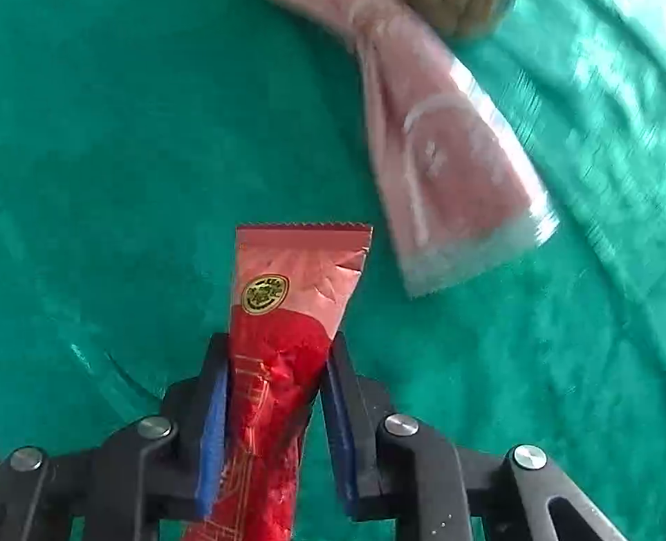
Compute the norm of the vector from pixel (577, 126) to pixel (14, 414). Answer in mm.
309

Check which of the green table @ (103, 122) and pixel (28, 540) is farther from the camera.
green table @ (103, 122)

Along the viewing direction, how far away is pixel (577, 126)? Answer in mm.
207

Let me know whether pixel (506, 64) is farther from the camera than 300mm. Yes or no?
no

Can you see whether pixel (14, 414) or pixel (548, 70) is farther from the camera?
pixel (548, 70)

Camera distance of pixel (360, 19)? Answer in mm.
171

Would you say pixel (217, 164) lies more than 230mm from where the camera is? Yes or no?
no

